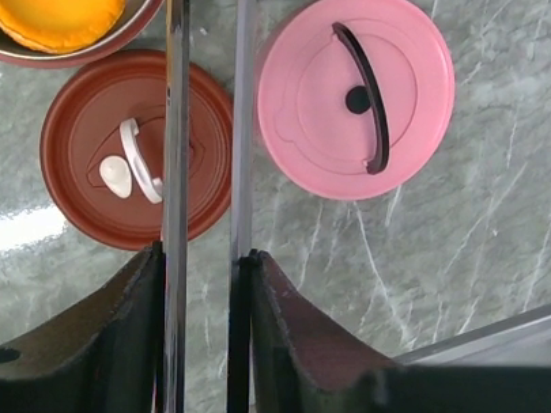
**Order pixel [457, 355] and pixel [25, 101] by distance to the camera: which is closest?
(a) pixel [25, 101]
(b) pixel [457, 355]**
a

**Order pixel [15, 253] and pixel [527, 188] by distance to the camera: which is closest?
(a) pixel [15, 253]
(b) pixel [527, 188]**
a

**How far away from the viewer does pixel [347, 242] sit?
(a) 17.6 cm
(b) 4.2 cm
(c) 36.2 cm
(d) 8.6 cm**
c

